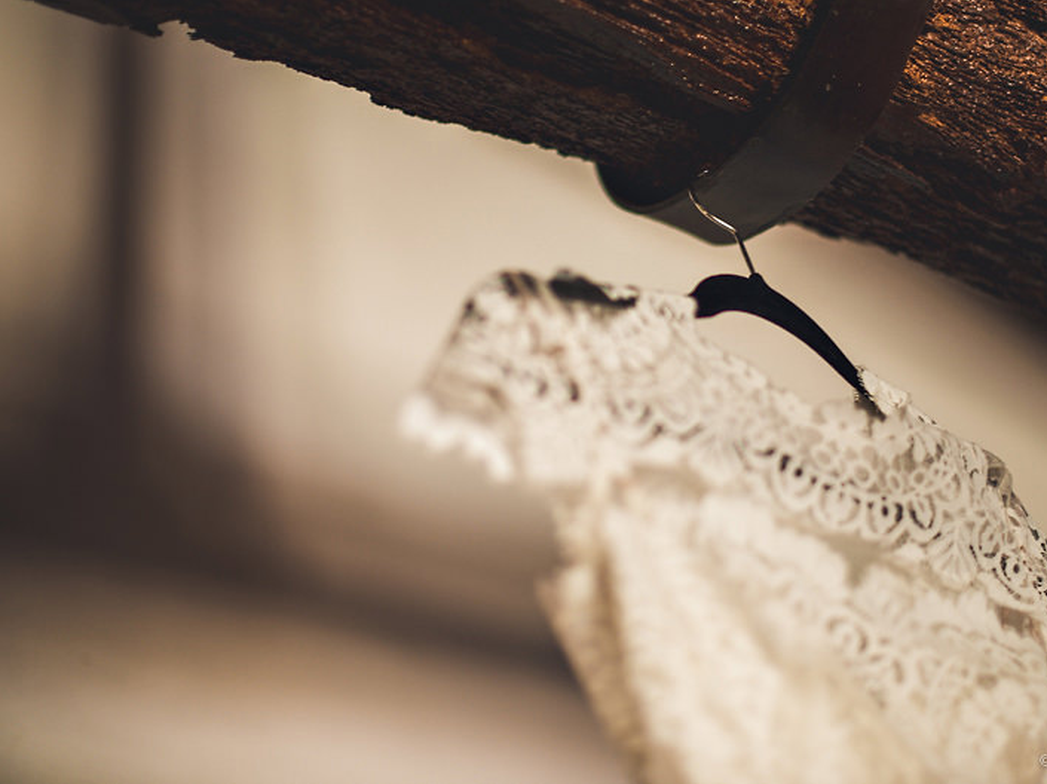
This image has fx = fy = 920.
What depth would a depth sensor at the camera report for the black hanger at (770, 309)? 50.0 centimeters
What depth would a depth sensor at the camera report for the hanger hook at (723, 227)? 51.1 centimeters
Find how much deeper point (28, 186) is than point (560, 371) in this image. 25.0 centimeters
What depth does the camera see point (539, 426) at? 39.6 centimeters
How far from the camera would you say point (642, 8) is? 44.9 centimeters
